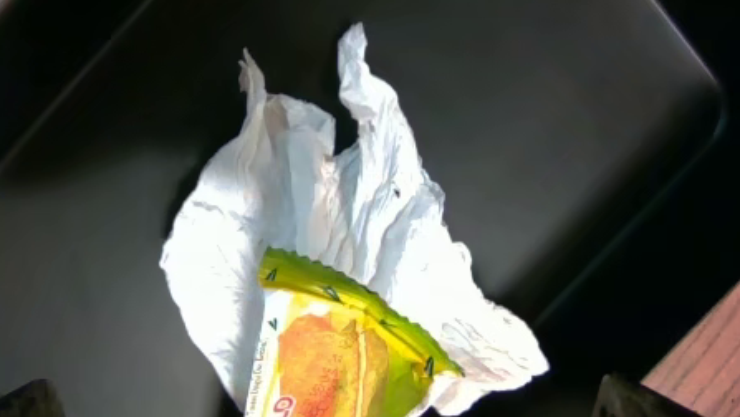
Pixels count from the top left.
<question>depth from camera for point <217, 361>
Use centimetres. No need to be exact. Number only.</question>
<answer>16</answer>
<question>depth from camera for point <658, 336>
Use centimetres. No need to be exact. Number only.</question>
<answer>17</answer>
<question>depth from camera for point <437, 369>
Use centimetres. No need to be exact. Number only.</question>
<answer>13</answer>
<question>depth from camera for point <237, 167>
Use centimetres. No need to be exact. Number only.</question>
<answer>15</answer>
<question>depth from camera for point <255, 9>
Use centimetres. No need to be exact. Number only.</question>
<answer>16</answer>
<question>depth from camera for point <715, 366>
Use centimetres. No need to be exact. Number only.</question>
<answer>22</answer>
